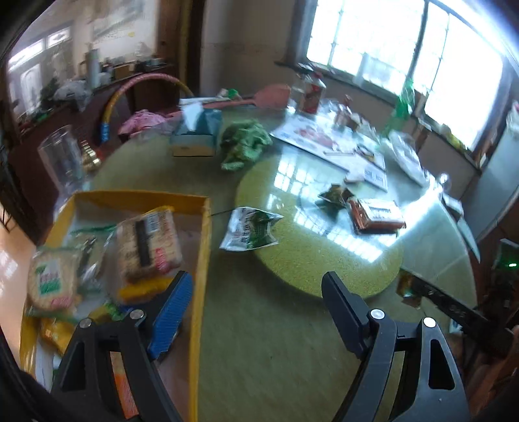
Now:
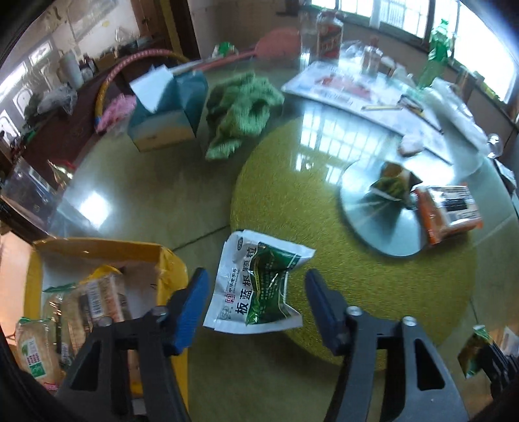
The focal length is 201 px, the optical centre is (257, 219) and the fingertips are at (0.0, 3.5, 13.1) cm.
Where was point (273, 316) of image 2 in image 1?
[262, 243]
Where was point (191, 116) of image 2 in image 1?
[214, 141]
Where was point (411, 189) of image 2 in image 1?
[347, 199]
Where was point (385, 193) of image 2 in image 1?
[327, 198]
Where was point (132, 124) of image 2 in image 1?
[174, 134]
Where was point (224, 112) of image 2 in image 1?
[236, 143]
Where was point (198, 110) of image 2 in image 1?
[215, 138]
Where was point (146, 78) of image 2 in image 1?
[189, 107]
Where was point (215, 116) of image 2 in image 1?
[229, 144]
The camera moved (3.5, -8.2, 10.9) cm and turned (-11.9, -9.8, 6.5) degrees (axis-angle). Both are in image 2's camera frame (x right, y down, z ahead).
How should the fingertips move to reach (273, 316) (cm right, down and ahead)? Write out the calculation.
Match in image 1: (262, 243)
Lens distortion: small
With the camera's turn undone = (262, 243) rotated by (11.9, 9.8, -6.5) degrees = (297, 198)
Disparity in y = 198 - 316 = -118 px
Pixels from centre = 198 - 219 = -21 px
Depth = (focal length × move down - pixels from centre × move ahead) / disparity = (201 × (-8.2) - (-21) × 10.9) / (-118) = (-1648.2 - (-228.9)) / (-118) = -1419.3 / (-118) = 12.0 cm
Right of the camera ≈ 1.1 cm
Down from the camera ≈ 6.3 cm
From the fingertips = (right, down, depth) - fingertips = (1.1, 6.3, 12.0) - (0.0, 3.5, 13.1) = (1.1, 2.8, -1.1) cm
Between the fingers? no
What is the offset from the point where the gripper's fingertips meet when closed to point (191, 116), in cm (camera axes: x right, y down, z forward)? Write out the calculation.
Match in image 1: (214, 141)
Lens distortion: significant, but it mostly cancels in the depth
With the camera's turn undone = (214, 141) rotated by (11.9, 9.8, -6.5) degrees = (235, 95)
Disparity in x = 235 - 191 = 44 px
Pixels from centre = 235 - 257 = -22 px
Depth = (focal length × move right - pixels from centre × move ahead) / disparity = (201 × 3.5 - (-22) × 10.9) / 44 = (703.5 - (-239.8)) / 44 = 943.3 / 44 = 21.4 cm
Right of the camera ≈ -8.1 cm
Down from the camera ≈ -12.7 cm
From the fingertips = (right, down, depth) - fingertips = (-8.1, -12.7, 21.4) - (0.0, 3.5, 13.1) = (-8.1, -16.2, 8.3) cm
Between the fingers? no
